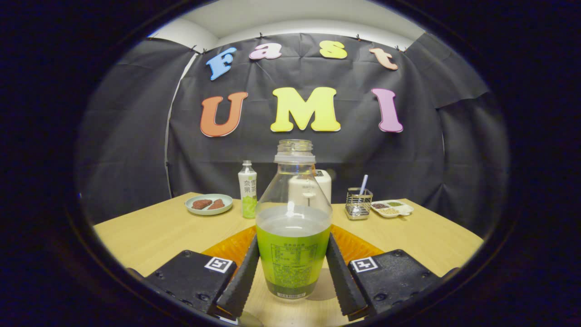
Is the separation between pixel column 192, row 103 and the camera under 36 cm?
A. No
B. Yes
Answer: A
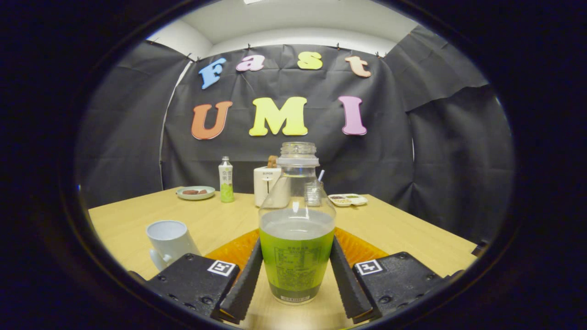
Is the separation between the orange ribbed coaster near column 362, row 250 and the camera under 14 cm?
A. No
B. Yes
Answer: B
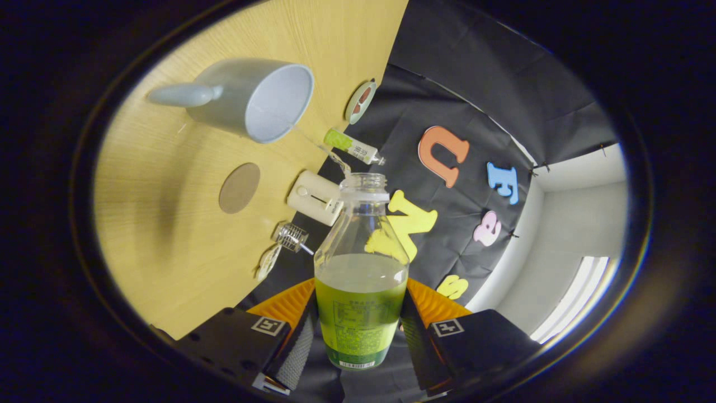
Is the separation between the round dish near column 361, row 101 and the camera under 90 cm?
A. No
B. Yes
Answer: B
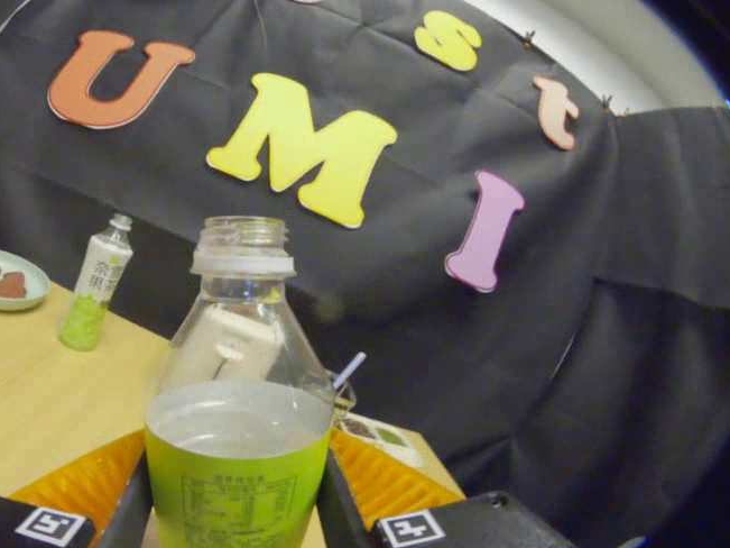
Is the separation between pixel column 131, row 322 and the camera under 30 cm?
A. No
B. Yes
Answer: A
